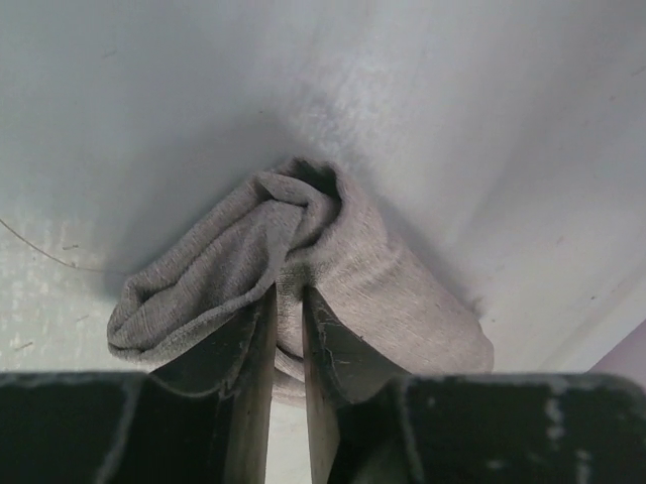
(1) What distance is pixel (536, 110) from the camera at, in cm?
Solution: 18.7 centimetres
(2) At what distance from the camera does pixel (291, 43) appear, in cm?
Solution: 10.9 centimetres
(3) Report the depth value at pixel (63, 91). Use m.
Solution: 0.088 metres
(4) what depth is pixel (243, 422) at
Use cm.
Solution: 7.0 centimetres
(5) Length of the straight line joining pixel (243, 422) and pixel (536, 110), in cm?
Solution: 17.6 centimetres
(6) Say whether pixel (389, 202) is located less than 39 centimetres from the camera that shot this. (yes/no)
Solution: Yes
